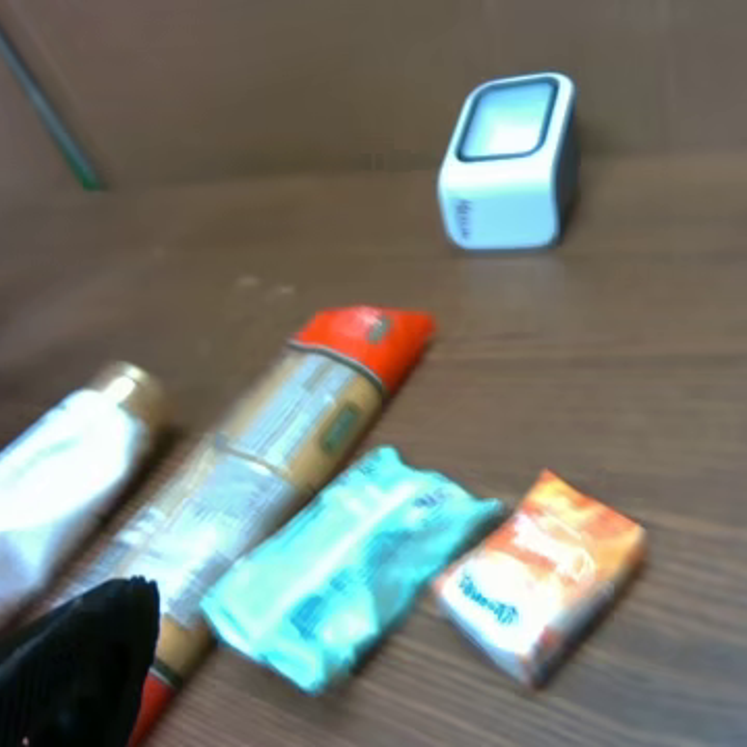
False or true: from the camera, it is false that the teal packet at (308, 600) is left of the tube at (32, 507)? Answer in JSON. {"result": "true"}
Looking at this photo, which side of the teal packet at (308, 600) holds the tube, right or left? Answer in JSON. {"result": "left"}
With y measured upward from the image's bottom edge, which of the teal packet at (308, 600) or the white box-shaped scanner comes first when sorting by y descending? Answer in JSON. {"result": "the white box-shaped scanner"}
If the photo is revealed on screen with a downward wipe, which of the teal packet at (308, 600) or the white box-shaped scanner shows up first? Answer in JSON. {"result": "the white box-shaped scanner"}
